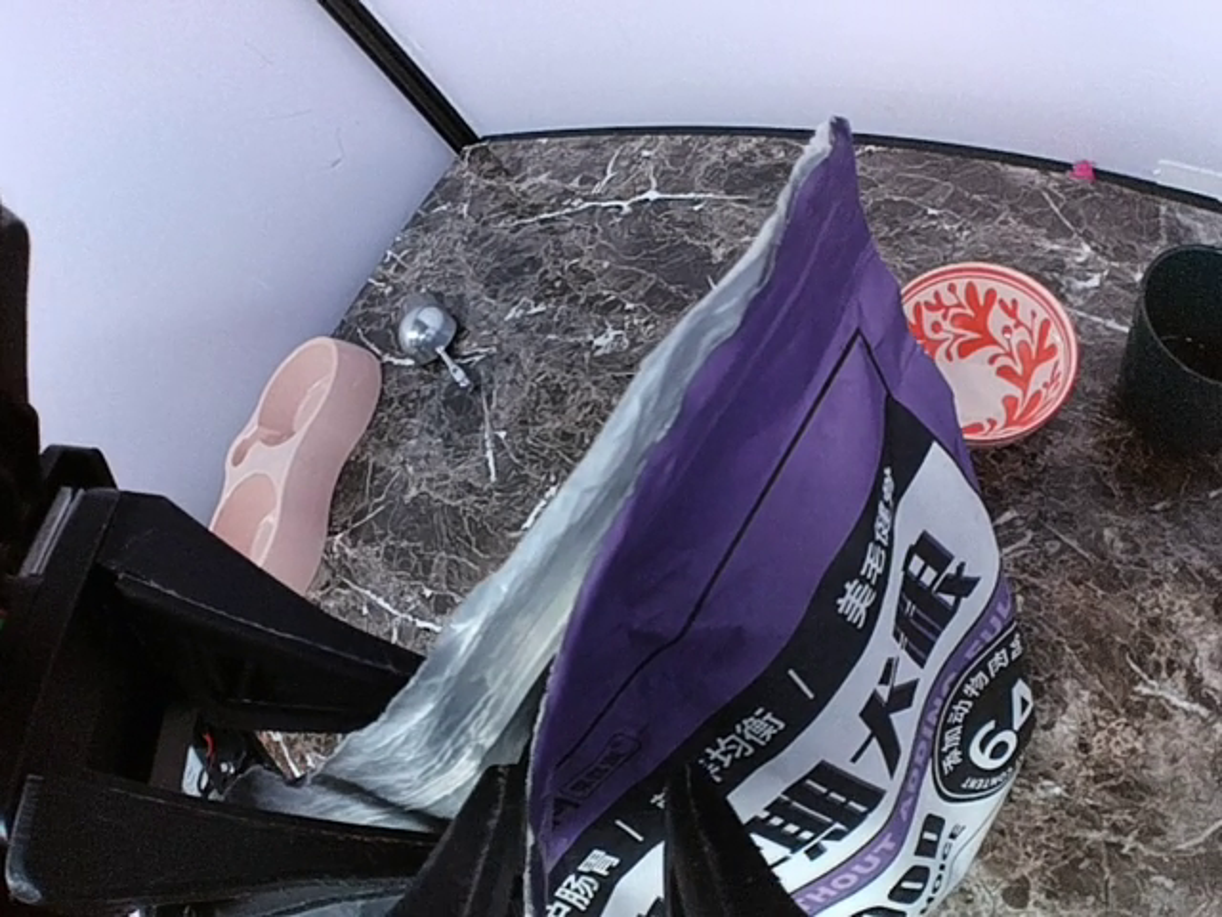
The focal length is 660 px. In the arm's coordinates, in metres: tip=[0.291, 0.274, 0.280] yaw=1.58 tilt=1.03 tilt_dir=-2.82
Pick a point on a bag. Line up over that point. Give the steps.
Bag: at (791, 625)
Spot straight below the gripper: (829, 780)
Offset right in the picture ≈ 0.028 m, after correcting for the viewing angle (in raw pixels, the point is left of the landing spot)
Offset up in the picture ≈ 0.029 m
Picture right, in the arm's axes = (cos(yaw), sin(yaw)) = (cos(1.58), sin(1.58)) = (-0.009, 1.000)
Picture up, in the arm's axes = (-sin(yaw), cos(yaw)) = (-1.000, -0.009)
Move = offset right × picture right + offset up × picture up = 0.028 × (-0.009, 1.000) + 0.029 × (-1.000, -0.009) = (-0.029, 0.028) m
Goal = tip + move = (0.291, 0.274) + (-0.029, 0.028) = (0.262, 0.302) m
Distance to move = √((-0.029)² + 0.028²) = 0.040 m
Lined up already (within 0.02 m)? 0.040 ≥ 0.02, so no
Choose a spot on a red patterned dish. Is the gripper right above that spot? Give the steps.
Red patterned dish: at (999, 335)
Spot straight below the gripper: (829, 780)
Offset right in the picture ≈ 0.145 m
Offset up in the picture ≈ 0.227 m
Picture right, in the arm's axes = (cos(yaw), sin(yaw)) = (cos(1.58), sin(1.58)) = (-0.009, 1.000)
Picture up, in the arm's axes = (-sin(yaw), cos(yaw)) = (-1.000, -0.009)
Move = offset right × picture right + offset up × picture up = 0.145 × (-0.009, 1.000) + 0.227 × (-1.000, -0.009) = (-0.228, 0.143) m
Goal = tip + move = (0.291, 0.274) + (-0.228, 0.143) = (0.063, 0.417) m
Distance to move = √((-0.228)² + 0.143²) = 0.269 m
Lined up (within 0.02 m)? 0.269 ≥ 0.02, so no
